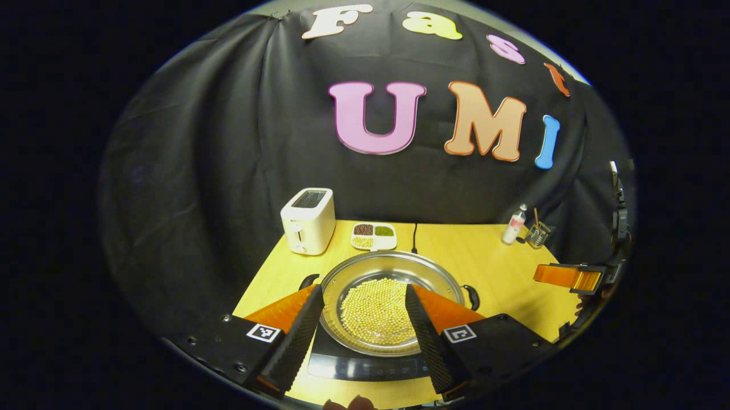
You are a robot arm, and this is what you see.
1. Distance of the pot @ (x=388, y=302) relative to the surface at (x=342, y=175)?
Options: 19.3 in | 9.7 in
19.3 in
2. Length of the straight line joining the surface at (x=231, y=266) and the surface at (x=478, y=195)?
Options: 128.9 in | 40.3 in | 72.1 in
40.3 in
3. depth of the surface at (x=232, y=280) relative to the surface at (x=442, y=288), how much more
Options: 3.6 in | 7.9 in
7.9 in
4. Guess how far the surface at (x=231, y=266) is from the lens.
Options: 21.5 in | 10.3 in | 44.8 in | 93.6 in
21.5 in
